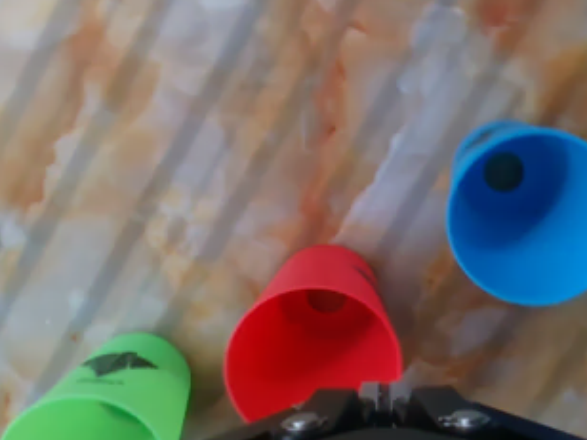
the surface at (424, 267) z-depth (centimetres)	45
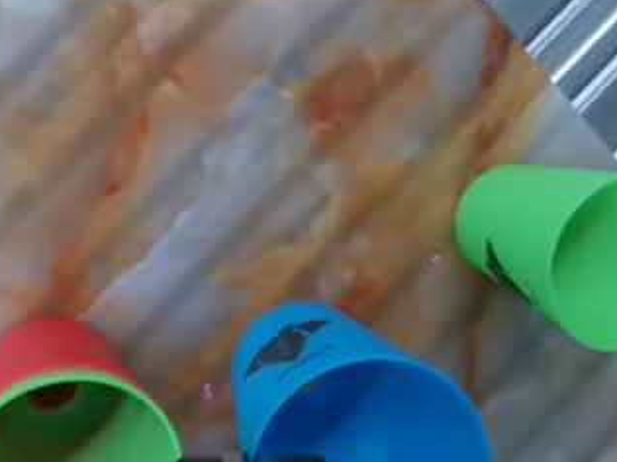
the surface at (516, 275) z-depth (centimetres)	38
